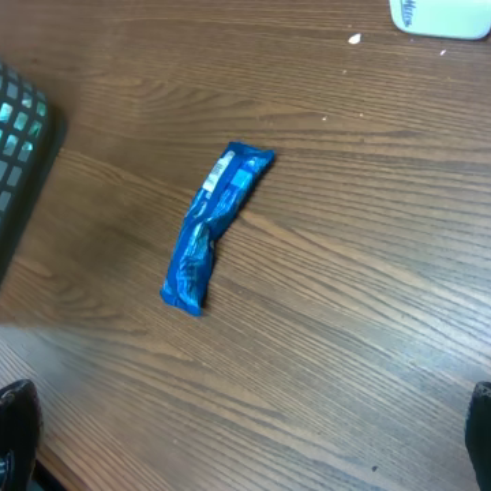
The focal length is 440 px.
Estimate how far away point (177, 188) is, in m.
0.52
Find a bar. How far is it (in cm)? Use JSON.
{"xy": [212, 225], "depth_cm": 45.2}
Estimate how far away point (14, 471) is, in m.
0.09
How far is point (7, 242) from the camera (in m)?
0.63
